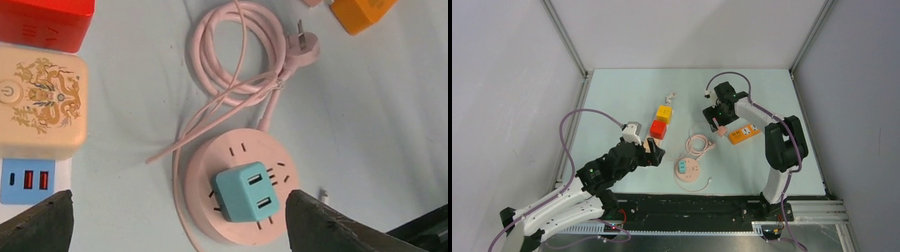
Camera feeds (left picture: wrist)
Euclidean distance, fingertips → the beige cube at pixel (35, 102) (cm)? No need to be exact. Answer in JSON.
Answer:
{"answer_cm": 11}
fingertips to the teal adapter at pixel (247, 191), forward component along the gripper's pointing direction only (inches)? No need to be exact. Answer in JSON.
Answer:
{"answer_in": 3}
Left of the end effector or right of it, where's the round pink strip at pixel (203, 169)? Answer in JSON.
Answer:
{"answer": "right"}
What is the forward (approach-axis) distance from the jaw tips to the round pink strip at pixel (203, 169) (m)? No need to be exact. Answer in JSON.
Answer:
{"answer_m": 0.11}
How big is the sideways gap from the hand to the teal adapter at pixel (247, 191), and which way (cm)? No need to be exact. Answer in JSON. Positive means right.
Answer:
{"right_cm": 5}
